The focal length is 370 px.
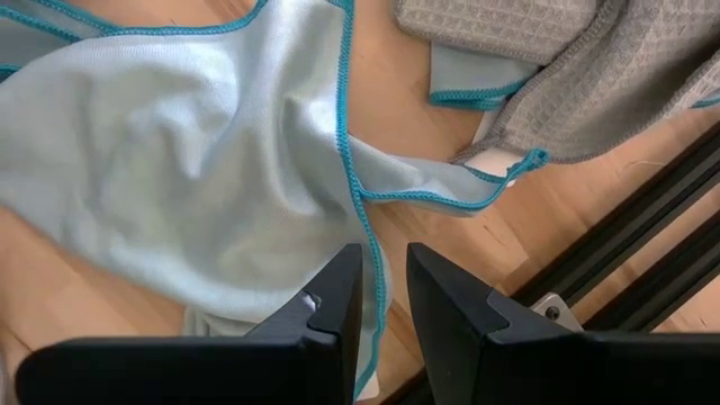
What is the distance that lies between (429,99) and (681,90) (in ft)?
0.41

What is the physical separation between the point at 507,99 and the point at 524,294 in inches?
5.02

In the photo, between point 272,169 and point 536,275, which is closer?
point 272,169

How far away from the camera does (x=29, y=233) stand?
20.4 cm

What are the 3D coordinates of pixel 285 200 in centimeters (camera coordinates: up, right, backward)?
(0.0, -3.7, -18.5)

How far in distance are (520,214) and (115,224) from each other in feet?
0.80

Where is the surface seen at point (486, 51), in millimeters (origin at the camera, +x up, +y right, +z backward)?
(82, 69, -198)

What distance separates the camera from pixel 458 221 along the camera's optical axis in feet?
0.78

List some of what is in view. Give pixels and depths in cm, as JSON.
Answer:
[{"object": "blue towel", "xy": [169, 169], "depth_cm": 18.7}]

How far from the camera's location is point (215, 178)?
0.595 ft

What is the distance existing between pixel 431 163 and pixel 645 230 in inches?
5.95

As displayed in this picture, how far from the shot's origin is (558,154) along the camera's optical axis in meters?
0.22

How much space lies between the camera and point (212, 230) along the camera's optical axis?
0.19 meters

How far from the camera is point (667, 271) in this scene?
0.830ft

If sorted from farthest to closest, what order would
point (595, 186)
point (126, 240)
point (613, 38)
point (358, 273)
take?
point (595, 186) → point (126, 240) → point (613, 38) → point (358, 273)

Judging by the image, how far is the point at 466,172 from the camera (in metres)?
0.21

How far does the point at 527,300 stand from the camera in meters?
0.24

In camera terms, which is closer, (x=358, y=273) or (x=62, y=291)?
(x=358, y=273)
